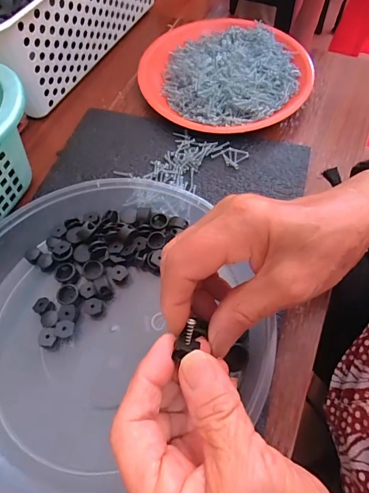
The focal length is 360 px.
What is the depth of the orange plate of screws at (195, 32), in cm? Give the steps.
Edges: (137, 76), (314, 76)
Actual span ~ 20.3 cm
Span in the image = 314 - 137 = 177 px
Depth = focal length * actual span / span in the image = 360 * 20.3 / 177 = 41.3 cm
